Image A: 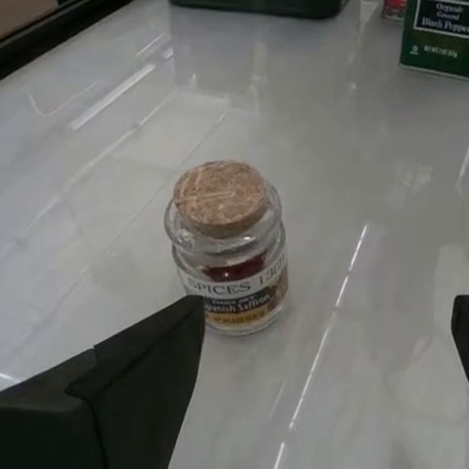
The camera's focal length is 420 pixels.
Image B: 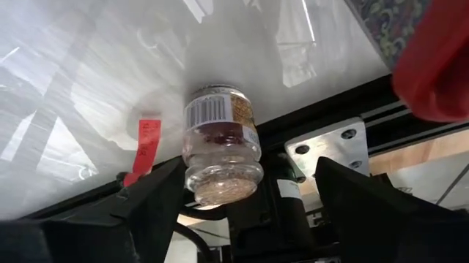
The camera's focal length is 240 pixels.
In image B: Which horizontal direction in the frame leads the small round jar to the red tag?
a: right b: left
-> b
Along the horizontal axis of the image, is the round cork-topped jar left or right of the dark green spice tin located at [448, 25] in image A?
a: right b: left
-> b
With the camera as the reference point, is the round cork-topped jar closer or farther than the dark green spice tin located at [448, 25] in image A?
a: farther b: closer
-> b
